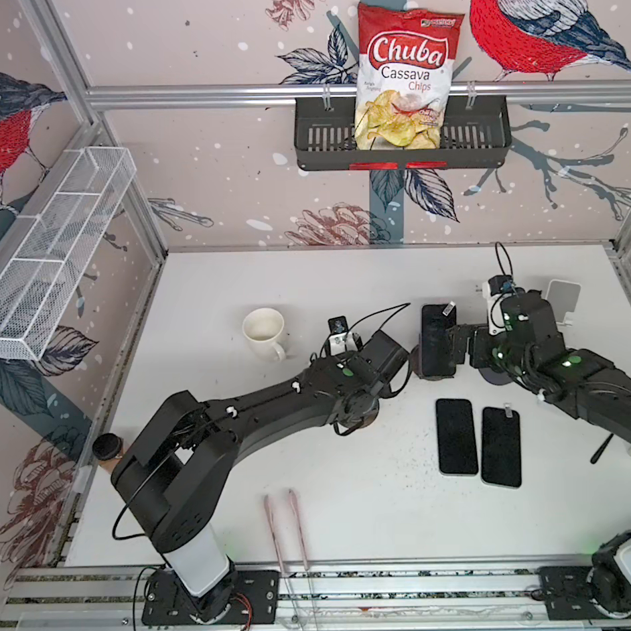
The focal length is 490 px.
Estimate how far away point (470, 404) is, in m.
0.950
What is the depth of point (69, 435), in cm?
91.0
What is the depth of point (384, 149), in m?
0.890
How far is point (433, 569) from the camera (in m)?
0.779
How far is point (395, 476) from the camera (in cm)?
87.0
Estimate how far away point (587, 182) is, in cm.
115.0
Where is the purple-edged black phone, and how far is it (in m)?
(434, 315), 0.944 m
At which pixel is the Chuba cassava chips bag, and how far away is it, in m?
(402, 102), 0.875 m
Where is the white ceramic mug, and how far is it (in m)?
(262, 327), 1.004 m
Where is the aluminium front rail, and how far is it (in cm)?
(33, 597), 76.2 cm
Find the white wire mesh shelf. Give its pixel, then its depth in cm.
(86, 185), 91.6 cm
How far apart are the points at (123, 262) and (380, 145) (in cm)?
67.4
